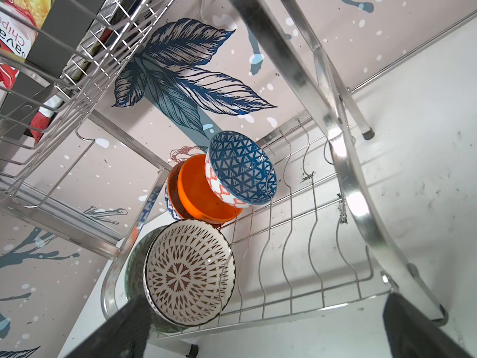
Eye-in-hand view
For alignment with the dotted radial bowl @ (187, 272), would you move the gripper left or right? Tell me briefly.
My answer: left.
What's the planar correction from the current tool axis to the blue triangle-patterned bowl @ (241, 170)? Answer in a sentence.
It's 1.5 in to the left and 3.5 in down in the gripper's frame.
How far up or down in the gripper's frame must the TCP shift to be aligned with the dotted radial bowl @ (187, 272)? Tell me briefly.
Go 6.7 in down.
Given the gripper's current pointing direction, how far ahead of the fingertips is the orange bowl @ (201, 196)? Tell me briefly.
Close to 9.9 in.
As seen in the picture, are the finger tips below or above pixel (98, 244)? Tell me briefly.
In the picture, the finger tips are below pixel (98, 244).
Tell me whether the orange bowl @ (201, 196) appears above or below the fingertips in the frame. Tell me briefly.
The orange bowl @ (201, 196) appears above the fingertips in the frame.
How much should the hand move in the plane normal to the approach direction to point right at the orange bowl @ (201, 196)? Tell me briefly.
It's 3.9 in to the left and 4.5 in down.
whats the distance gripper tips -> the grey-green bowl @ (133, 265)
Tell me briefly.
About 9.2 in straight-line.
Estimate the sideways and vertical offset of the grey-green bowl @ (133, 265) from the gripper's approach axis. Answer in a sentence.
It's 5.8 in to the left and 4.8 in down in the gripper's frame.
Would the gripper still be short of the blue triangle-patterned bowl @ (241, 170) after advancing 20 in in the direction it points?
No.
